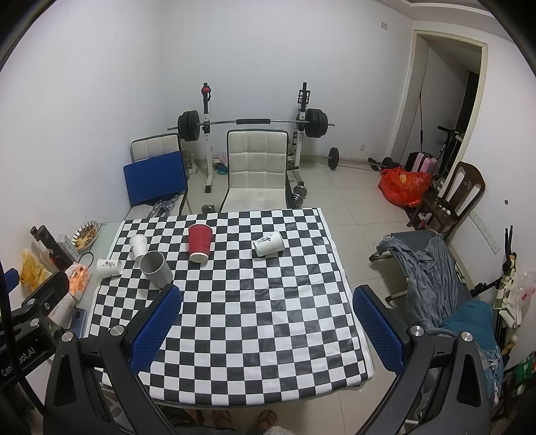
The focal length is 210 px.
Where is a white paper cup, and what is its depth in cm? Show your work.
Position in the image: (270, 243)
Endpoints: (255, 250), (282, 239)
Apparent size = √((282 − 255)² + (250 − 239)²) = 29 px
Physical size ≈ 10.2 cm
Distance from the camera = focal length × physical size ÷ apparent size = 210 × 10.2 ÷ 29 = 73.9 cm
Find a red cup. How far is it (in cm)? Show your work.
Position in the image: (200, 233)
Endpoints: (188, 243), (210, 243)
Apparent size = 210 − 188 = 22 px
Physical size ≈ 7.8 cm
Distance from the camera = focal length × physical size ÷ apparent size = 210 × 7.8 ÷ 22 = 74.5 cm
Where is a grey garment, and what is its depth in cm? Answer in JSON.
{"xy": [430, 272], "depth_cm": 126.5}
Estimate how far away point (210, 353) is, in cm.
49.5
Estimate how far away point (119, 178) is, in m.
1.198
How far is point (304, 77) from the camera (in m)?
1.943
